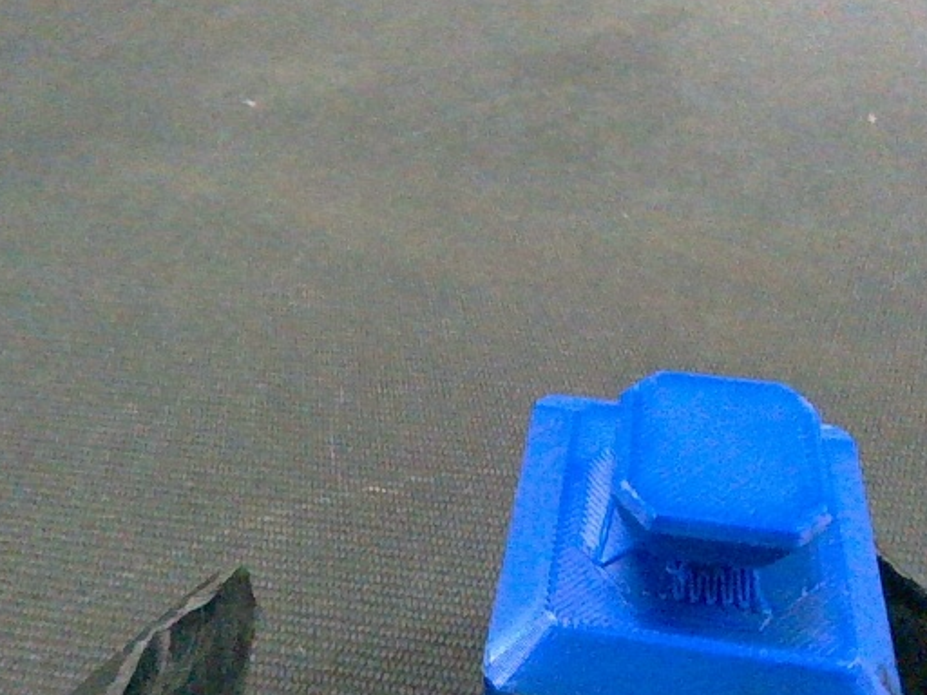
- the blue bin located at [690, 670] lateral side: right
